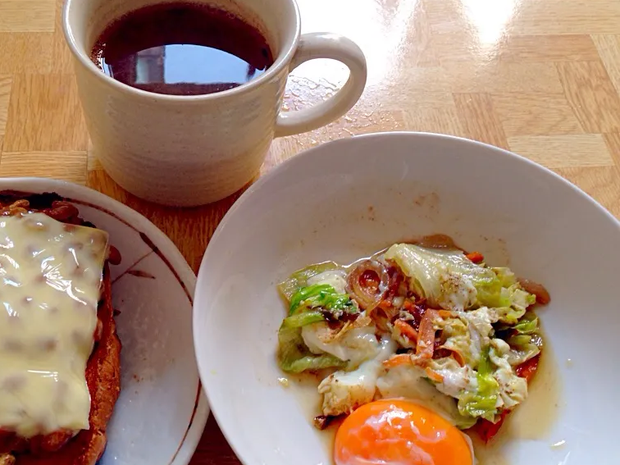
> For a two-finger grasp, how wide is the shredded cabbage located at [445, 276]?
roughly 0.8 in
> Can you estimate how wide the shredded carrot located at [426, 335] actually is?
roughly 0.2 in
> Along its longest axis, how long is the dark brown soup in mug?
roughly 2.5 in
> What's your best estimate of how long the shredded cabbage located at [445, 276] is?
roughly 1.7 in
> For the mug handle, is its width over 0.5 in? Reply YES or NO.
YES
> Do you know how wide the sliced onion located at [362, 289] is?
roughly 0.6 in
